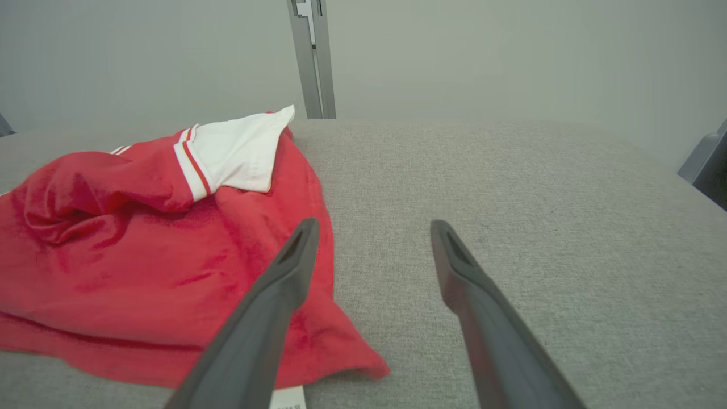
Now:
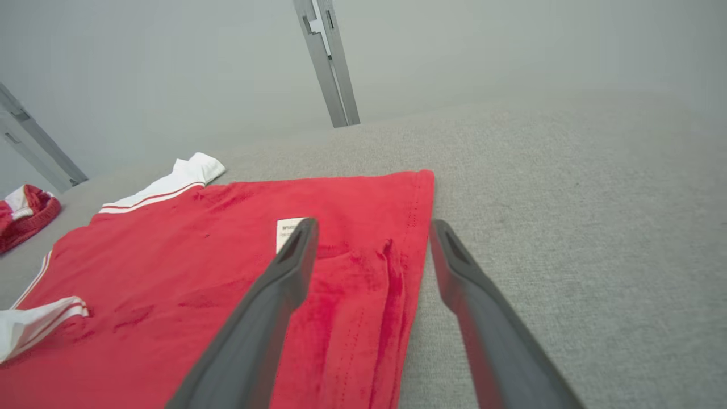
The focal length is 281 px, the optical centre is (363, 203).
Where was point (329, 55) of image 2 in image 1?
[313, 45]
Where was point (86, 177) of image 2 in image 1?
[12, 130]
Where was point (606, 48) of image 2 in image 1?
[575, 86]
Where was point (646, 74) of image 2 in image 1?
[605, 116]
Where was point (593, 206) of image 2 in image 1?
[566, 236]
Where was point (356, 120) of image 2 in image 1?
[332, 114]
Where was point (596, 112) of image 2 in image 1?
[569, 144]
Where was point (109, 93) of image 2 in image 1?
[57, 40]
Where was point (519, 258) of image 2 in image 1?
[496, 281]
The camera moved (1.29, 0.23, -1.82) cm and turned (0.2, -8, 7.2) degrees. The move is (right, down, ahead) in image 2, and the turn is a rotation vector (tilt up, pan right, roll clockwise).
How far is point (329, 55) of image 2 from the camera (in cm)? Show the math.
Same point in image 1: (313, 45)
Lens distortion: small
With the camera's turn undone = (313, 45) rotated by (-0.2, 8, -7.2) degrees = (334, 54)
Disparity in x = 334 - 329 = 5 px, too small to triangulate
Depth by eye ≈ 64.4 cm
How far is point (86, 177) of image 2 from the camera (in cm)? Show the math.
Same point in image 1: (12, 130)
Lens distortion: too large to triangulate
Depth by eye ≈ 96.6 cm
